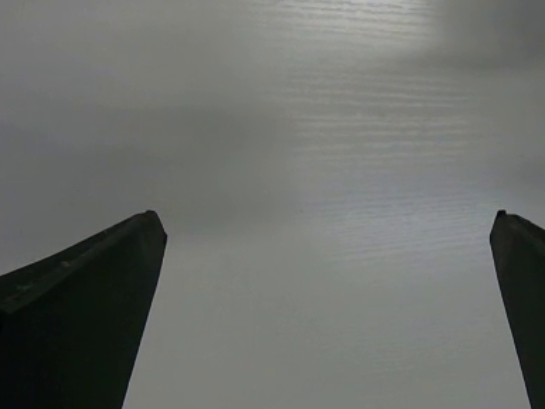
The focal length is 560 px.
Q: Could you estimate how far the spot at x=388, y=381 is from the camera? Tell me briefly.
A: Roughly 332 mm.
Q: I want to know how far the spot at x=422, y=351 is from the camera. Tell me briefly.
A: About 329 mm.
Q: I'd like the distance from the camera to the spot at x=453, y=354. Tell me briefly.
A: Roughly 334 mm from the viewpoint.
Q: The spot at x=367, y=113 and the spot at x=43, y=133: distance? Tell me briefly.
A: It's about 146 mm.
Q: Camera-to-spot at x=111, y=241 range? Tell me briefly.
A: Roughly 130 mm from the viewpoint.
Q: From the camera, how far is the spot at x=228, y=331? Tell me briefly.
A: 300 mm, roughly.
